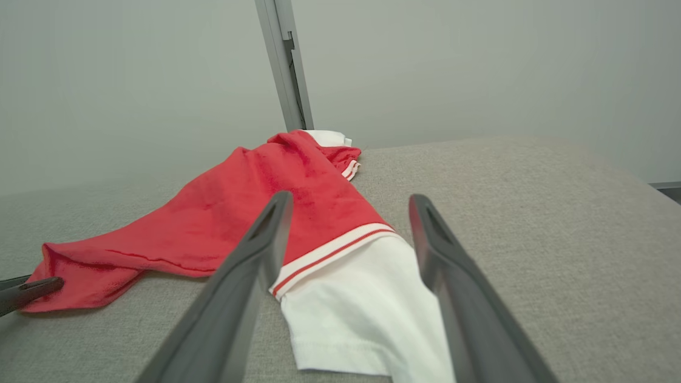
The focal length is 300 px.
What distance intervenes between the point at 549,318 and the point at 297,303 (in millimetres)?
156

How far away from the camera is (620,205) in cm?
25.1

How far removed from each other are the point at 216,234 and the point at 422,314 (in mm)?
178

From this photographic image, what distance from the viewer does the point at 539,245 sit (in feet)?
0.730

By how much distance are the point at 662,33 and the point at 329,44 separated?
660 mm

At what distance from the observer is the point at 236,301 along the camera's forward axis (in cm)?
6.8

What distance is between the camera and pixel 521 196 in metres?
0.276

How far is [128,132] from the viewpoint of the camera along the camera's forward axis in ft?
2.318

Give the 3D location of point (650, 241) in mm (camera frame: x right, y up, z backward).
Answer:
(241, -40, -212)

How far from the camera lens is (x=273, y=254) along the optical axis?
8.5 cm

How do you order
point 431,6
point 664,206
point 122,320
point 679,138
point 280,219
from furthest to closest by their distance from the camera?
point 679,138
point 431,6
point 664,206
point 122,320
point 280,219

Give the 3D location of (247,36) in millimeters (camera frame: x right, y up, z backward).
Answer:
(-182, 305, -582)

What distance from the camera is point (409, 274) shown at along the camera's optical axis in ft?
0.626

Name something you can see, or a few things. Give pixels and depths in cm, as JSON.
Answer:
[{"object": "bench", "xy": [544, 212], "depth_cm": 25.2}, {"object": "garment", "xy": [228, 224], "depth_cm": 25.9}]

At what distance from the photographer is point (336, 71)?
2.004 ft

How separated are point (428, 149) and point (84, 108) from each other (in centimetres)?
76.6

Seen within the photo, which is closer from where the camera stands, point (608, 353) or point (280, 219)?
point (280, 219)

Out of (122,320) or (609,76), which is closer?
(122,320)
